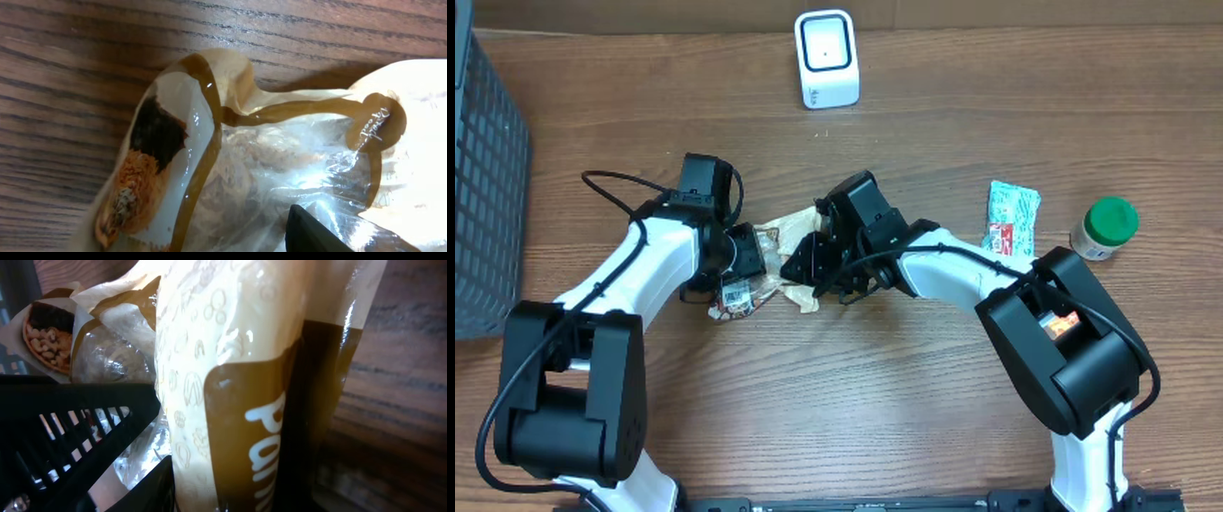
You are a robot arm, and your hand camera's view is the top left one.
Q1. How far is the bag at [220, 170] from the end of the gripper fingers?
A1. Around 0.8 inches to the bag at [220, 170].

